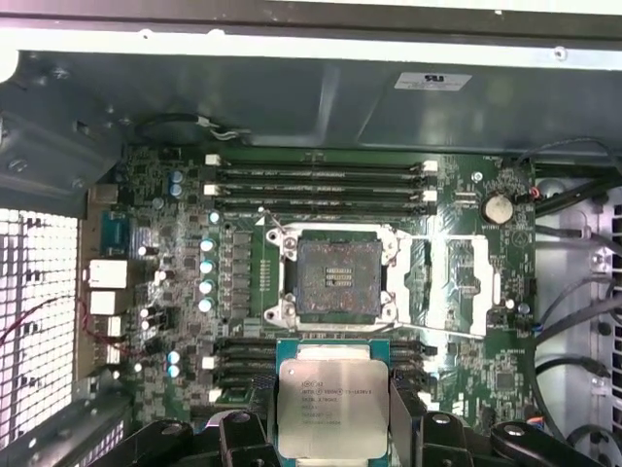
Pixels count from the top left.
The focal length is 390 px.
Between the open socket seen at <336, 277> and the cpu seen at <330, 400>, the distance is 12.7 cm.
The cpu seen at <330, 400> has a depth from the camera of 15.0 cm.
When pixel <556, 58> and the motherboard seen at <456, 224> are compared by distance to the camera, the closer is pixel <556, 58>.
